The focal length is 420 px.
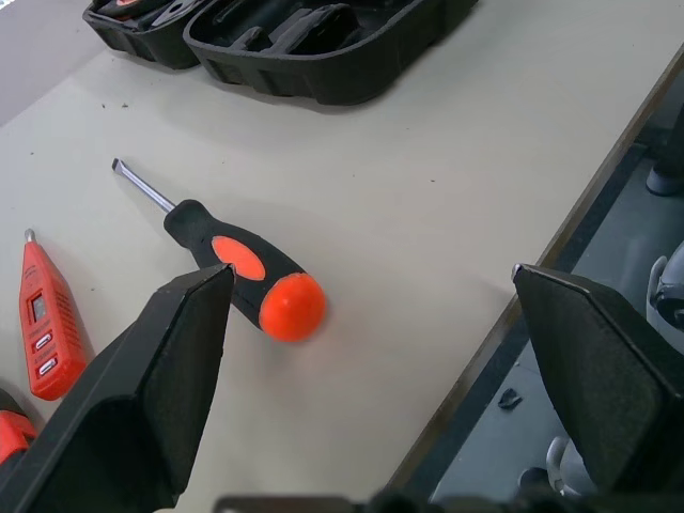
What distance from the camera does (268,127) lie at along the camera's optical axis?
19.1 centimetres

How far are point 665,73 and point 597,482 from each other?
146mm

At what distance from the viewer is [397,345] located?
11.4 centimetres

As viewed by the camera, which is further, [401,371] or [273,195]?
[273,195]

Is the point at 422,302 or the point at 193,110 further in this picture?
the point at 193,110

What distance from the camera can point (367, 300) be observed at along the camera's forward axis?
12.5 centimetres

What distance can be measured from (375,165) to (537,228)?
0.06 metres

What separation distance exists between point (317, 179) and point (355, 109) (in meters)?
0.04

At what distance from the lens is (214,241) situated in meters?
0.14

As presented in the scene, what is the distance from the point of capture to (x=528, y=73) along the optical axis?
16.2cm

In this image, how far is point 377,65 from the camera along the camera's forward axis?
0.586 ft

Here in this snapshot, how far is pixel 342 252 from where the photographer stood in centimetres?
13.8

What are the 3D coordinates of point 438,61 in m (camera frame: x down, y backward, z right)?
(-0.086, -0.184, 0.043)

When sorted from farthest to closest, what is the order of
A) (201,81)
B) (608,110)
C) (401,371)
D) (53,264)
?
(201,81)
(53,264)
(608,110)
(401,371)

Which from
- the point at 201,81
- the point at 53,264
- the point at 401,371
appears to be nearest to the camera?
the point at 401,371

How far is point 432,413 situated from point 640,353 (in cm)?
5.3

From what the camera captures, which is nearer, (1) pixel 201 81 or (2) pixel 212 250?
(2) pixel 212 250

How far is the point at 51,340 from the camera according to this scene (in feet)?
0.48

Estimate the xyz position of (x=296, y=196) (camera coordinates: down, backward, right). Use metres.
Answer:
(-0.023, -0.160, -0.017)

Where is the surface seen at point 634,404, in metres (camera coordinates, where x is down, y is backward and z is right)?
(0.022, -0.062, 0.044)

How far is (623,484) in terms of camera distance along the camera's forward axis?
0.06 m

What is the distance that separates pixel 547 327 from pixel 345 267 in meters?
0.06

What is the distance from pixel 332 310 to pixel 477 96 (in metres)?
0.10
